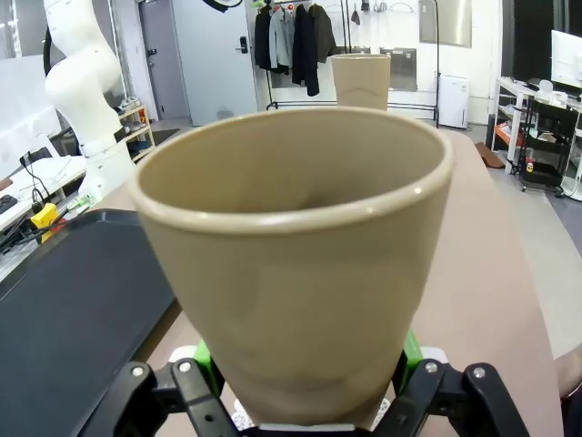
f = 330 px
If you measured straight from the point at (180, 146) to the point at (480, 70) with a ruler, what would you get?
4089 mm

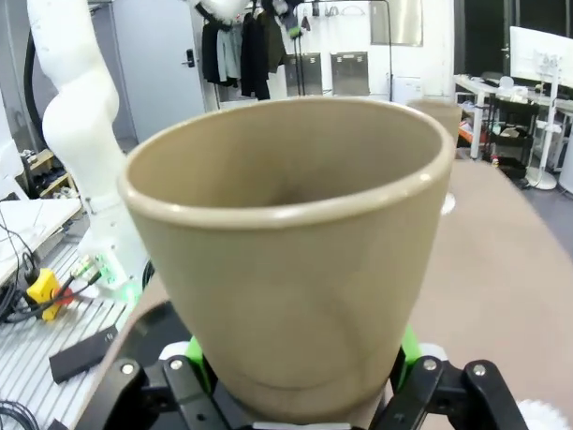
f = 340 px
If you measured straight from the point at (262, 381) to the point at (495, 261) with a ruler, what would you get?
411 mm

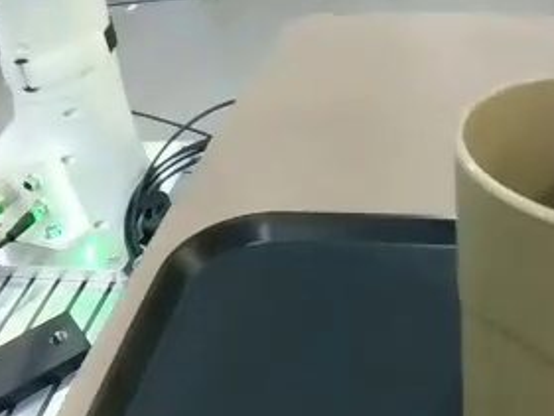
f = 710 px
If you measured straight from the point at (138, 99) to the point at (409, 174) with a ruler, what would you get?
2495 mm

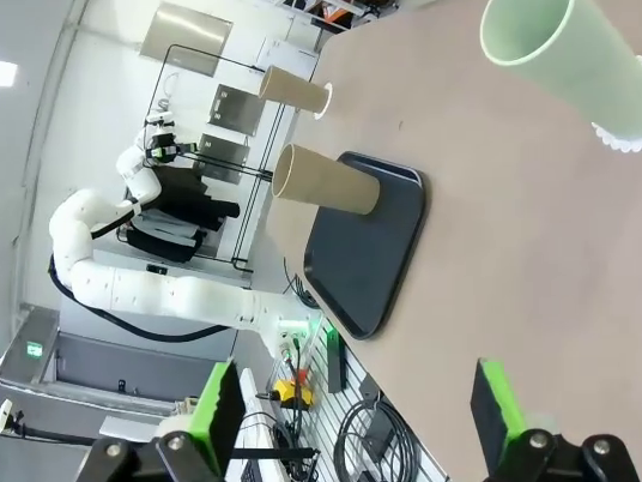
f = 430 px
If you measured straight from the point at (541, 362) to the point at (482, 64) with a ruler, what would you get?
385 mm

